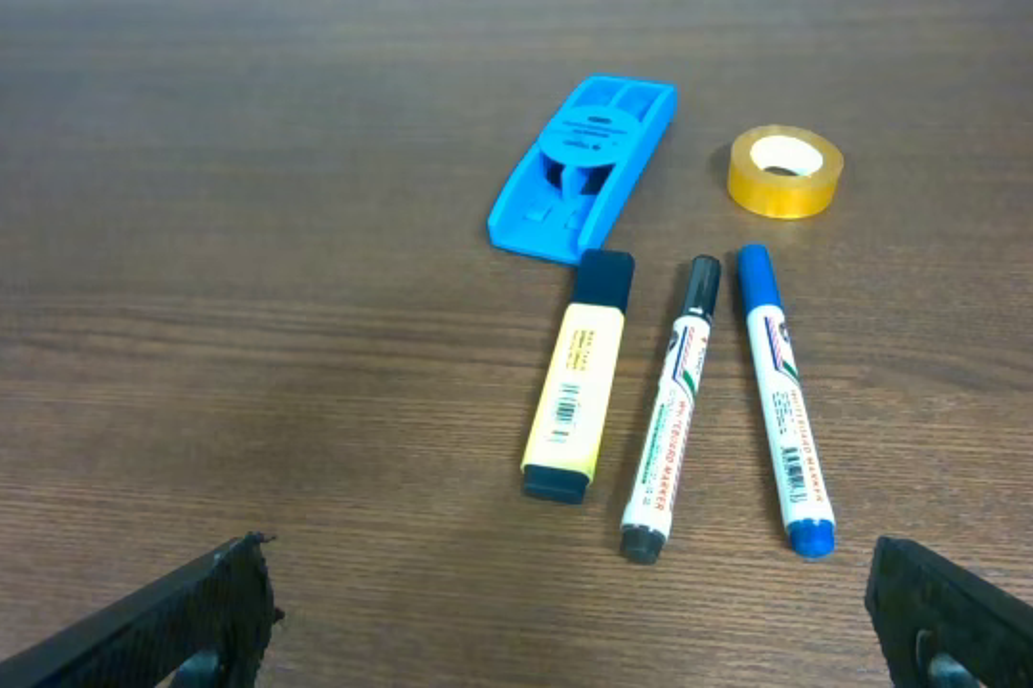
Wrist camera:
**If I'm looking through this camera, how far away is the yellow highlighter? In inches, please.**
about 8.9 inches

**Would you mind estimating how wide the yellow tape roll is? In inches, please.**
about 2.1 inches

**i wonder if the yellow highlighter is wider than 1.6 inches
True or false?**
false

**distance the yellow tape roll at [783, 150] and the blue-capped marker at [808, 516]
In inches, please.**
about 8.0 inches

